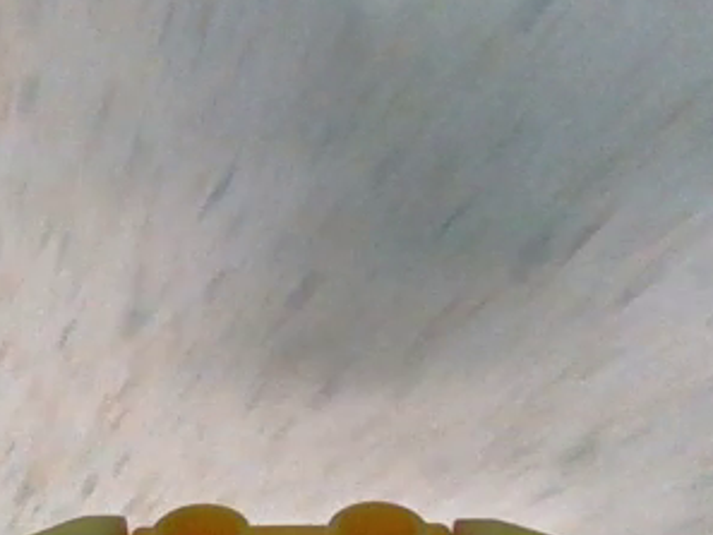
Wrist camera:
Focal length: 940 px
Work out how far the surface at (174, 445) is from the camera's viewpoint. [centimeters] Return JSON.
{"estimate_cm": 15.1}
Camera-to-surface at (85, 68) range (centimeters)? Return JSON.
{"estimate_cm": 14.0}
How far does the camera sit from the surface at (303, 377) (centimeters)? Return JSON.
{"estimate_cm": 14.7}
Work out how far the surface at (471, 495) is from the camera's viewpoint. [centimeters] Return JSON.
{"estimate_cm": 14.9}
